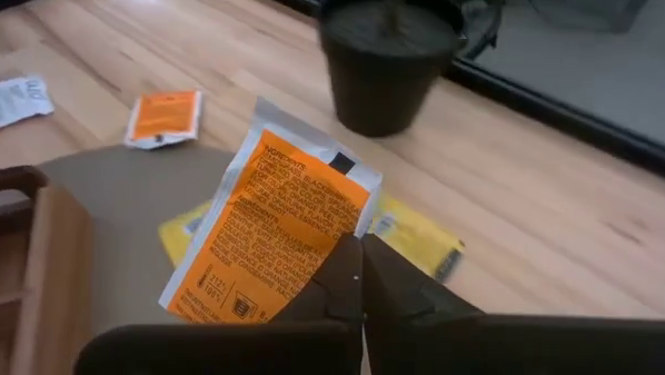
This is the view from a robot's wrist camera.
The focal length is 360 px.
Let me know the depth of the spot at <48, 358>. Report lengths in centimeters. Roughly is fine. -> 18 centimeters
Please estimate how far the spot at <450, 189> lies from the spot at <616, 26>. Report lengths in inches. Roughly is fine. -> 100 inches
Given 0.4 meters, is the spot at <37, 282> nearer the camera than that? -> yes
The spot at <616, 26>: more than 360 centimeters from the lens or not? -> no
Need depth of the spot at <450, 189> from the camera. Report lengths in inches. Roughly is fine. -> 12 inches
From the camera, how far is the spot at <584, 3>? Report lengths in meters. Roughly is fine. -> 2.21 meters
